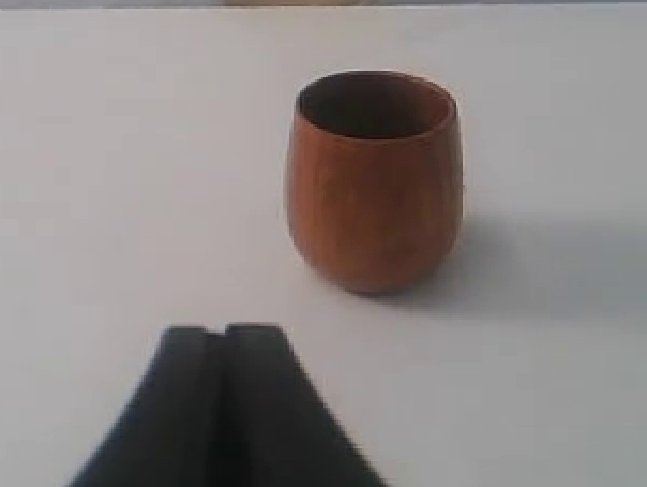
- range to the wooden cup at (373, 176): 42 centimeters
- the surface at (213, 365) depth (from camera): 11 centimeters
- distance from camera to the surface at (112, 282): 45 centimeters
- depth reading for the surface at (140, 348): 42 centimeters
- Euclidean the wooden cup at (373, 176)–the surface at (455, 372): 8 centimeters
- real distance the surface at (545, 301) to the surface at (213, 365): 37 centimeters
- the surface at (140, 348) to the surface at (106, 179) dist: 14 centimeters
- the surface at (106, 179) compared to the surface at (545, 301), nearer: The surface at (545, 301)
